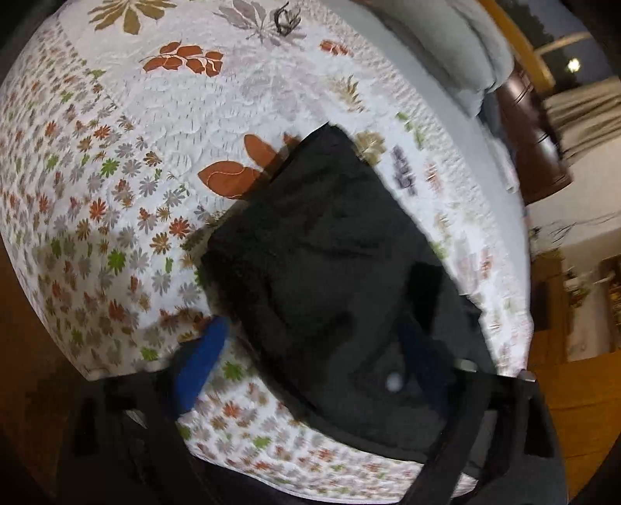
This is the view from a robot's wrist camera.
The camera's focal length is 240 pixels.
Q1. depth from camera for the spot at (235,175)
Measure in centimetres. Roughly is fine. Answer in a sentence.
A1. Seen from the camera, the spot at (235,175) lies at a depth of 16 centimetres.

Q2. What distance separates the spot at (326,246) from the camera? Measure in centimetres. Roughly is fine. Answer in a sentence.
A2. From the viewpoint of this photo, the spot at (326,246) is 16 centimetres away.

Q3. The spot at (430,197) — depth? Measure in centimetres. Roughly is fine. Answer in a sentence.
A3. Along the camera's viewing axis, the spot at (430,197) is 38 centimetres out.

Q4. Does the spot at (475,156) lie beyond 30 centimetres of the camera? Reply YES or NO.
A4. YES

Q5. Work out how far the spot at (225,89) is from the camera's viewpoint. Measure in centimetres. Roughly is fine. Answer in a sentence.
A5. The spot at (225,89) appears at a camera distance of 17 centimetres.

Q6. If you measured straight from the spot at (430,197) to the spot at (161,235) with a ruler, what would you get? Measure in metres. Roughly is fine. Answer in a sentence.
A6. distance from the spot at (430,197) to the spot at (161,235) is roughly 0.40 metres

